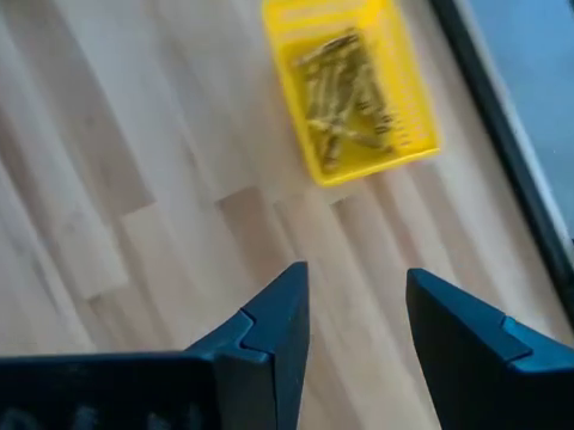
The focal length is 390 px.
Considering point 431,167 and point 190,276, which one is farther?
point 431,167

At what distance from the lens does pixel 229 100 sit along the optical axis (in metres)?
0.351

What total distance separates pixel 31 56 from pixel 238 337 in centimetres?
36.1

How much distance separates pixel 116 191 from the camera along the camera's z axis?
333mm

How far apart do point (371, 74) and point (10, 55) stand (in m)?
0.296

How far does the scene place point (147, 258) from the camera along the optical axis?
0.333 metres

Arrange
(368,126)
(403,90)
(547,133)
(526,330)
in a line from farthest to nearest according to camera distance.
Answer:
1. (547,133)
2. (368,126)
3. (403,90)
4. (526,330)

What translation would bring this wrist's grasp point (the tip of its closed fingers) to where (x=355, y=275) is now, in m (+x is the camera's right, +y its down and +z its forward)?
(0.041, 0.037, 0.249)

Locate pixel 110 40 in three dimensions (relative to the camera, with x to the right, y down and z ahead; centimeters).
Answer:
(-14.6, -14.6, 34.1)

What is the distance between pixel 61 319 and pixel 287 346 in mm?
311

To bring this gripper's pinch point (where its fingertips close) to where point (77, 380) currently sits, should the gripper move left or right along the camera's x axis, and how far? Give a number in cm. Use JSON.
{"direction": "left", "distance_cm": 4.2}

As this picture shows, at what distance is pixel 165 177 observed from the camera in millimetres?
339

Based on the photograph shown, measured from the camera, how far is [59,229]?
0.326 m

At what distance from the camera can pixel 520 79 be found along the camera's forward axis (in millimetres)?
1387

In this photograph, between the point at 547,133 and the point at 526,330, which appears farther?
the point at 547,133

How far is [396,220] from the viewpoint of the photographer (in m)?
0.365

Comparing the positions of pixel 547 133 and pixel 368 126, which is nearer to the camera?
pixel 368 126

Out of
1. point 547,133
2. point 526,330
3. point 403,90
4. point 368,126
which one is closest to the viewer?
point 526,330

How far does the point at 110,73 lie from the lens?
0.339 metres

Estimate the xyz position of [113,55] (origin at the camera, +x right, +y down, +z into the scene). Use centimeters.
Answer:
(-14.3, -13.3, 34.0)

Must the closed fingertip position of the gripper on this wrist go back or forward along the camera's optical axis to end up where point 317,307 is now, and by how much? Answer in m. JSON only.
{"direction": "forward", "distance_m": 0.242}

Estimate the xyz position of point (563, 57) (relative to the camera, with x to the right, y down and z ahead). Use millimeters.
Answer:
(1106, -632, 1424)

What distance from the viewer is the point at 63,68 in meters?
0.334

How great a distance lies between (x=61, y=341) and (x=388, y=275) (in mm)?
275

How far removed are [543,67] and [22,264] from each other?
1.737 m

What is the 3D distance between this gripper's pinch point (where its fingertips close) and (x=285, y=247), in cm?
24.3

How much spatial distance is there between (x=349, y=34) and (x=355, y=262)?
0.693 ft
